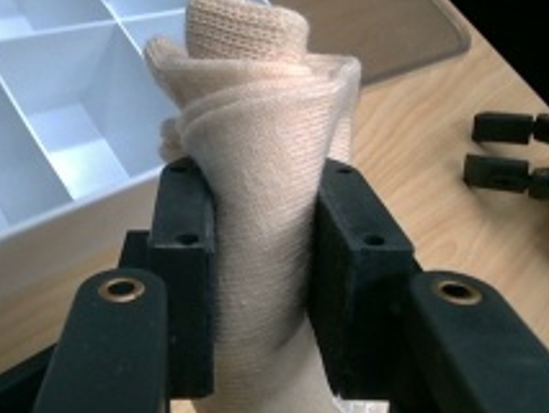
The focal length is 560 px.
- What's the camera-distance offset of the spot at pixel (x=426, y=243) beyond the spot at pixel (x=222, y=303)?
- 10.4 in
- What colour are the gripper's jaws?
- The gripper's jaws are black.
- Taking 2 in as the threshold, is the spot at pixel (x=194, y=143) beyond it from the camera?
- Yes
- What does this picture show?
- A black gripper holds a rolled-up piece of beige knitted fabric, which looks like a sock, above a wooden surface with a white divided box nearby.
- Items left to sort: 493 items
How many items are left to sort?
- There are 493 items left to sort.
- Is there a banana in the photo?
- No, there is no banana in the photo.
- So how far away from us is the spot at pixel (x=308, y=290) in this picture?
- 3.8 in
